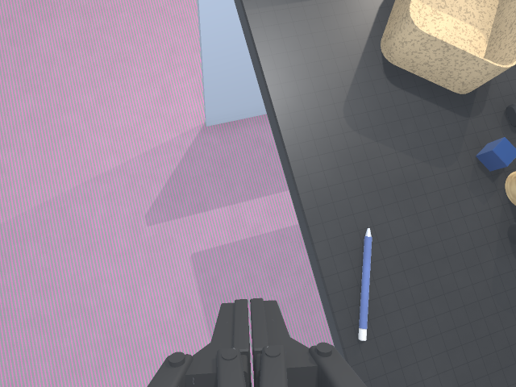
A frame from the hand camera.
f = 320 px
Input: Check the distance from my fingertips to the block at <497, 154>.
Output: Approx. 37.1 cm.
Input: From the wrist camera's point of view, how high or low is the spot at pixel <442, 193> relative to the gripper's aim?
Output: Up 0.3 cm.
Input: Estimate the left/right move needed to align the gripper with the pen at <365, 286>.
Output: Right 12.4 cm.
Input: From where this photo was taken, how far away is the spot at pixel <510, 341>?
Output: Approx. 35.3 cm.
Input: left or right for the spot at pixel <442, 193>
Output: Right.
